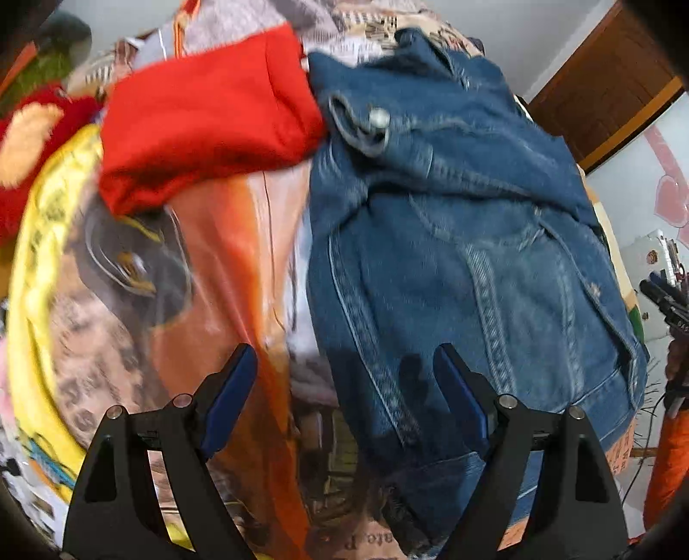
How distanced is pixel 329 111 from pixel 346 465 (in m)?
0.25

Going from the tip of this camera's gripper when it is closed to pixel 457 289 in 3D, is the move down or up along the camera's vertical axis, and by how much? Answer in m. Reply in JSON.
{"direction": "up", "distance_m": 0.029}

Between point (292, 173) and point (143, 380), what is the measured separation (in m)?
0.20

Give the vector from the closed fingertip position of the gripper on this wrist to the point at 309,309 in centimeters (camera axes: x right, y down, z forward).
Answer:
(-2.1, -1.6, 2.8)

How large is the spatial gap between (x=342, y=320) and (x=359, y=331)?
0.01m

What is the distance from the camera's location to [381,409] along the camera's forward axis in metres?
0.12

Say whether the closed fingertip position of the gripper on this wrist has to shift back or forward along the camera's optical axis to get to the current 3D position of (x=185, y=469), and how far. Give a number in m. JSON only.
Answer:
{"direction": "back", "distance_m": 0.088}

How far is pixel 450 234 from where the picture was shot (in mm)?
156

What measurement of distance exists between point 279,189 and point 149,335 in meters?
0.15

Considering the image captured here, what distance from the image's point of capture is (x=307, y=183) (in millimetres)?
219

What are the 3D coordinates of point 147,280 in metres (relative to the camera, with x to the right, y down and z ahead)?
(-0.137, 0.002, 0.146)

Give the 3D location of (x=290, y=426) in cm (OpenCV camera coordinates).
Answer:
(-3.2, 8.7, 13.5)

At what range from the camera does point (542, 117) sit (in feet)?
4.46

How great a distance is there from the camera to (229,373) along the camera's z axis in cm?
8.5

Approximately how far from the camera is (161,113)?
0.15m

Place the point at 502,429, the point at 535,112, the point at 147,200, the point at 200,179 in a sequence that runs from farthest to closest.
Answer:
the point at 535,112 > the point at 200,179 > the point at 147,200 > the point at 502,429

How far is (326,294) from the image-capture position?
0.15m

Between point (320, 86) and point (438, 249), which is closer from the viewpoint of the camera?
point (438, 249)

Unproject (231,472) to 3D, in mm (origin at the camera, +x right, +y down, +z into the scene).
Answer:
(-68, 116, 115)

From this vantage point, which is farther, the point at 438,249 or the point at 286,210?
the point at 286,210

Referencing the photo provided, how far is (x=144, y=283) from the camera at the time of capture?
0.14 metres

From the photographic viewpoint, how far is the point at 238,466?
4.65 inches

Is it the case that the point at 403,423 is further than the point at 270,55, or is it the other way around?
the point at 270,55

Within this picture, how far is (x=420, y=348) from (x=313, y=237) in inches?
3.75

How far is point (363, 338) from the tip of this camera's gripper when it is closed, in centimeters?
1.3

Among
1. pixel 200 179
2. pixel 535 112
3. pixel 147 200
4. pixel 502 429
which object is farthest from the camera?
pixel 535 112
